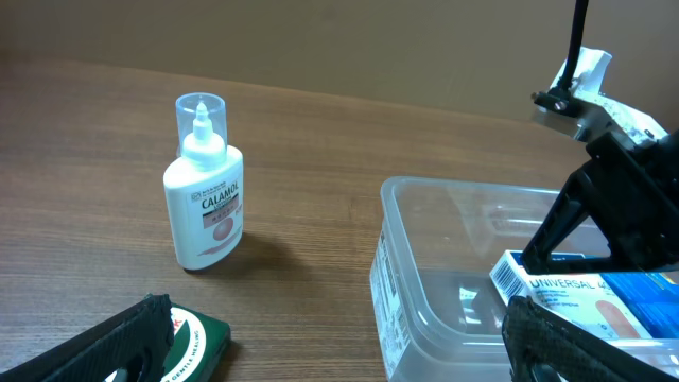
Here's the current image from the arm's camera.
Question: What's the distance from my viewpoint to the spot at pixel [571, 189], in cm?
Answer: The depth is 21.1 centimetres.

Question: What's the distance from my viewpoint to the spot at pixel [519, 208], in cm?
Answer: The depth is 27.7 centimetres.

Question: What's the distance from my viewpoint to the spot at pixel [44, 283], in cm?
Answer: The depth is 25.1 centimetres.

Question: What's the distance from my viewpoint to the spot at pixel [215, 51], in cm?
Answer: The depth is 54.2 centimetres.

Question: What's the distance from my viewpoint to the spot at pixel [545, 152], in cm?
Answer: The depth is 55.6 centimetres.

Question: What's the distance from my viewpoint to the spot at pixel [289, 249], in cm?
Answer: The depth is 31.3 centimetres.

